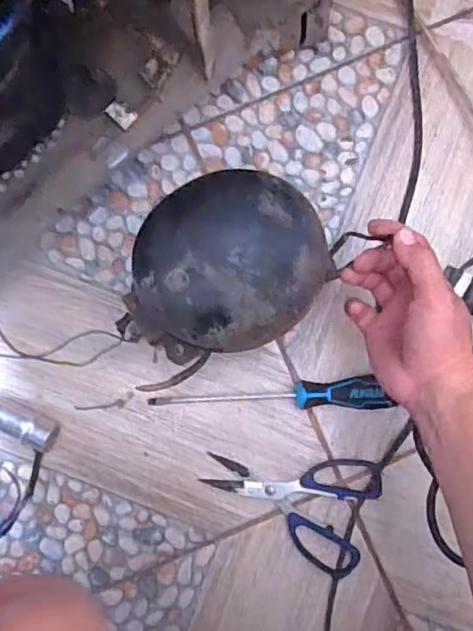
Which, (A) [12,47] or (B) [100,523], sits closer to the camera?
(A) [12,47]

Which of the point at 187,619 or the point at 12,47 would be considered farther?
the point at 187,619

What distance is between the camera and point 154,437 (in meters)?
0.59

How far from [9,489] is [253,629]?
283mm

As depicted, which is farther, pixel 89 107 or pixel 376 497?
pixel 376 497

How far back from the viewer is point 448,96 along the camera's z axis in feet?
2.01

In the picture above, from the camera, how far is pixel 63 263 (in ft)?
1.98

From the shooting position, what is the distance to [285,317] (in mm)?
433

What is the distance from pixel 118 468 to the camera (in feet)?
1.92

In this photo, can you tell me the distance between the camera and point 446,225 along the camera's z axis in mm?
601

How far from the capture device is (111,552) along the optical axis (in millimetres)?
580

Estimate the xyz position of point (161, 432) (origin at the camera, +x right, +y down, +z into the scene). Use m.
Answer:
(-0.077, 0.119, 0.587)

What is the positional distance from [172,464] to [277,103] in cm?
39.6

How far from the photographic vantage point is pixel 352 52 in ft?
2.05

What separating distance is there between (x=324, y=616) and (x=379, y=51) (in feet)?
1.95

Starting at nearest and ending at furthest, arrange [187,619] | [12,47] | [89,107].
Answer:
[12,47], [89,107], [187,619]

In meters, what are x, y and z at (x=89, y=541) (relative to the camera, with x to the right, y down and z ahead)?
(-0.148, 0.228, 0.581)

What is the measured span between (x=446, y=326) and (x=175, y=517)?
33.8 centimetres

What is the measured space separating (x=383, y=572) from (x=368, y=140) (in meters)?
0.45

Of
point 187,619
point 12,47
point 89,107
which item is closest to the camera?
point 12,47

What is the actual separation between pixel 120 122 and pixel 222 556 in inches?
16.81

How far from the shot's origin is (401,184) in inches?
23.85

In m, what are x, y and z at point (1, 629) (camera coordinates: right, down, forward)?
(-0.106, 0.143, 0.262)
